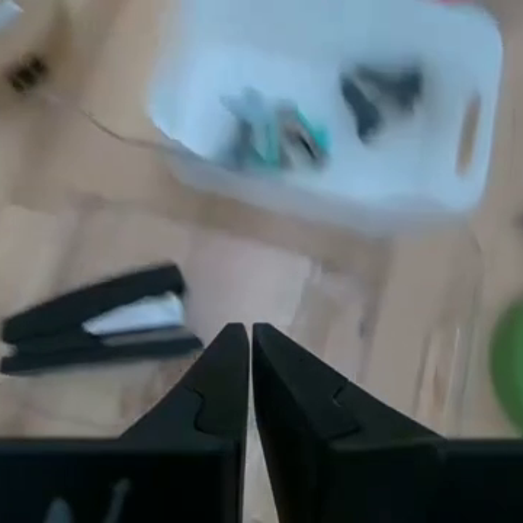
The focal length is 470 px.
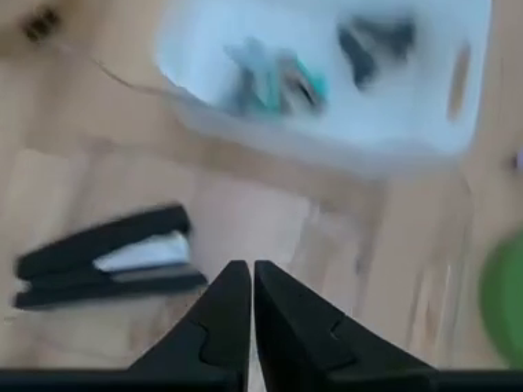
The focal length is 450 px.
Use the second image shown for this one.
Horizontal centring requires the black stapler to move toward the right.
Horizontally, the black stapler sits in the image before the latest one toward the left.
